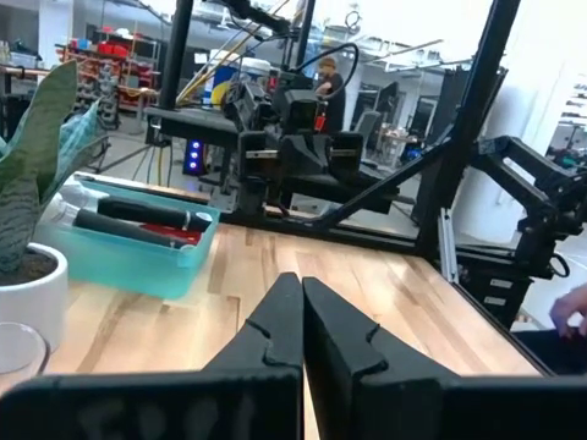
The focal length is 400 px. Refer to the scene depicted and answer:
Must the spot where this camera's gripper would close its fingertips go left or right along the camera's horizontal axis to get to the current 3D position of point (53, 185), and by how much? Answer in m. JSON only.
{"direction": "left", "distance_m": 0.204}

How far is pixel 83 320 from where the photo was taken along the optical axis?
0.375 meters

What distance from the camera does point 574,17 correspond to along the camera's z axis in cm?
318.9

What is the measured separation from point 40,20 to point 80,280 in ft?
14.632

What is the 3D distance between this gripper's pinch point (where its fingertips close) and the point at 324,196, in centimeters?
67.7

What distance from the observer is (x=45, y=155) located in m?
0.292

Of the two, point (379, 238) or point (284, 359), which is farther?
point (379, 238)

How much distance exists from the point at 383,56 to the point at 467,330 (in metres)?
4.005

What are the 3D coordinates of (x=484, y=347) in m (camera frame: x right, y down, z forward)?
(0.227, 0.153, 0.484)

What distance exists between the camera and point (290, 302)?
3.36 inches

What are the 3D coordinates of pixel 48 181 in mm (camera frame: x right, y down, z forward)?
(-200, -31, 309)

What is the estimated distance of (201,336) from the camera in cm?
38.9

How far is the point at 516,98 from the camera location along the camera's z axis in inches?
137.48

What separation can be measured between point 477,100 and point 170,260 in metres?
0.595

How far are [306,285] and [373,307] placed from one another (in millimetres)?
439

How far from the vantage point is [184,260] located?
0.439 m

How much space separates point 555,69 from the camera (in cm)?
327.8

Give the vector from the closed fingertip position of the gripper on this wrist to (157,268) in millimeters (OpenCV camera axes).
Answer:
(-158, 34, 328)

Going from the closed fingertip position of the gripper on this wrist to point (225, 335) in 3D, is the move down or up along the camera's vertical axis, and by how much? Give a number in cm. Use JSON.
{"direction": "down", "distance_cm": 9.7}

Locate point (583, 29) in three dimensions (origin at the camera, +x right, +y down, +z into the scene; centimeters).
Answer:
(221.4, -145.6, 316.4)

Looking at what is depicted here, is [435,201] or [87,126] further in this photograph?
[435,201]

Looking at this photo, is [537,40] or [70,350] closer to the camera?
[70,350]

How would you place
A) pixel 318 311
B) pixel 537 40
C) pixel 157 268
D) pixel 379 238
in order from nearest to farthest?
pixel 318 311 < pixel 157 268 < pixel 379 238 < pixel 537 40

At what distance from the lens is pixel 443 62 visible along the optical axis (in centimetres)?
390.0

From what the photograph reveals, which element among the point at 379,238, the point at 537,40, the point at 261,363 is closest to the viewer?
the point at 261,363

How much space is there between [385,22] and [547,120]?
5.733 feet

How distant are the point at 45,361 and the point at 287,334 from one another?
0.326m
